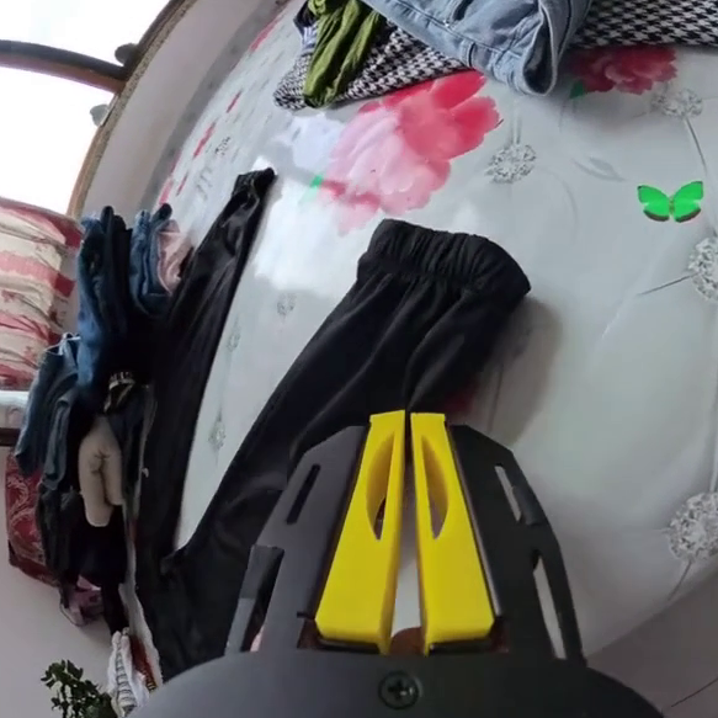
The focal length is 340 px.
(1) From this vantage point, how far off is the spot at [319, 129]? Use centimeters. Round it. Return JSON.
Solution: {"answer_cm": 38}
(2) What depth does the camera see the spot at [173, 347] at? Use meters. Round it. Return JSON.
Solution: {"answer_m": 0.57}
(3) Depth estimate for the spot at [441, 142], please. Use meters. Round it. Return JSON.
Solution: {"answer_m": 0.23}
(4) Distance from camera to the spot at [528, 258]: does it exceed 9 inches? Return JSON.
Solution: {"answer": false}
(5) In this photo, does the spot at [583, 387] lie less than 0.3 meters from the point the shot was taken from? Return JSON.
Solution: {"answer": true}
